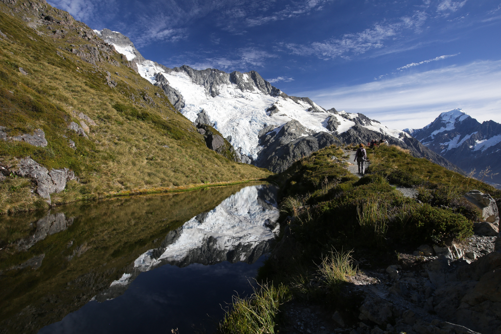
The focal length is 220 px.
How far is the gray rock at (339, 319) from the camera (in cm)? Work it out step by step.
Edge pixels: (332, 315), (345, 326)
Actual size ≈ 34.4 cm
Apparent size = √((345 − 332)² + (326 − 315)²) = 17 px
Distance from the camera = focal length × actual size ÷ apparent size = 220 × 34.4 ÷ 17 = 445.2 cm
